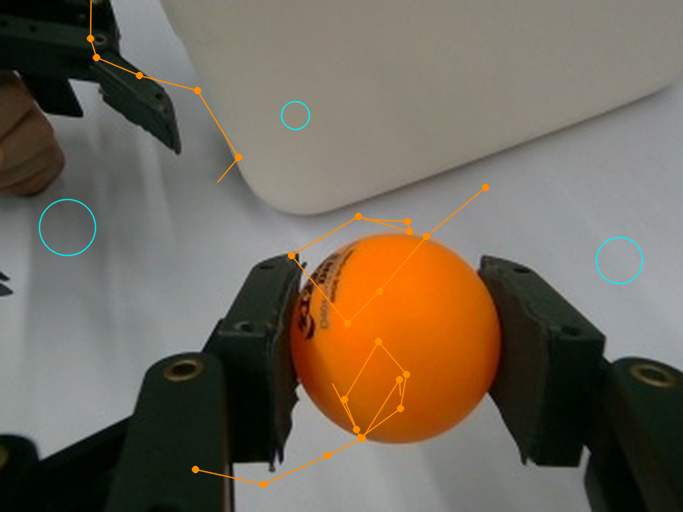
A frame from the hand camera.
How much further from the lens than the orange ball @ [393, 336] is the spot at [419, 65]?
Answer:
approximately 10.3 centimetres
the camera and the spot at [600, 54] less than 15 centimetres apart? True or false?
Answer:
false
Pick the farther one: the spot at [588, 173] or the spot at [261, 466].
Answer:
the spot at [588, 173]
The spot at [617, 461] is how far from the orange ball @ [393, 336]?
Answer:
approximately 3.4 centimetres
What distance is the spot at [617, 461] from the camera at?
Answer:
approximately 6.2 centimetres
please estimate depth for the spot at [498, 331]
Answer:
approximately 7.5 centimetres
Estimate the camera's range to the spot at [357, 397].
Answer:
approximately 6.7 centimetres
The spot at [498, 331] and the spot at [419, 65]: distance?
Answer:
approximately 12.3 centimetres
